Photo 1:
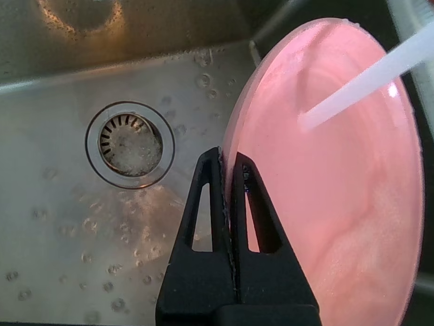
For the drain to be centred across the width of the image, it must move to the right.
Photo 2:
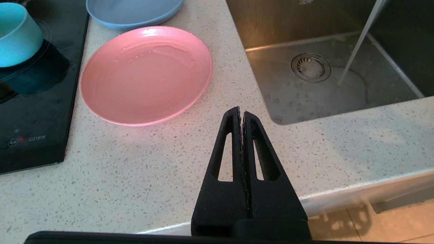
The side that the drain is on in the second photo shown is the right.
